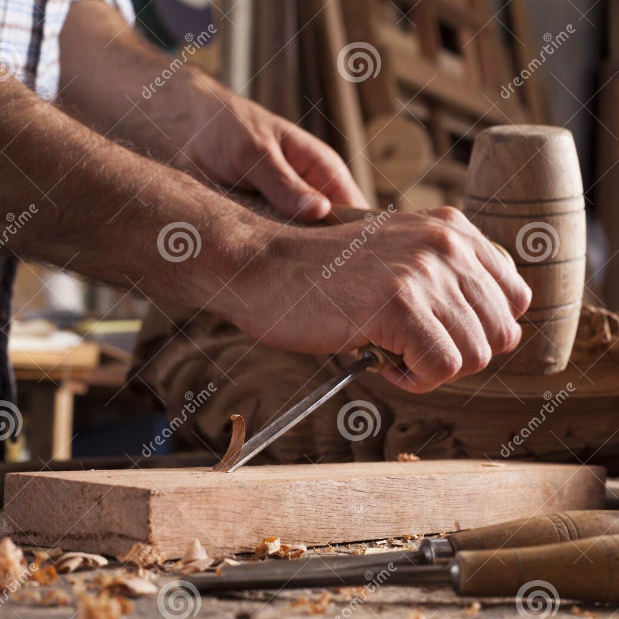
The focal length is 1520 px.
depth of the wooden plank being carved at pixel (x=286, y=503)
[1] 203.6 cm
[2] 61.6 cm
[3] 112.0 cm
2
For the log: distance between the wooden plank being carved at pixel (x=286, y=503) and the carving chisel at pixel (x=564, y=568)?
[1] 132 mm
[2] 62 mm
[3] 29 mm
1
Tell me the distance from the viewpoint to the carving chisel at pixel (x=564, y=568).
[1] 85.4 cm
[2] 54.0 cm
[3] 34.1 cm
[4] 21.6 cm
2
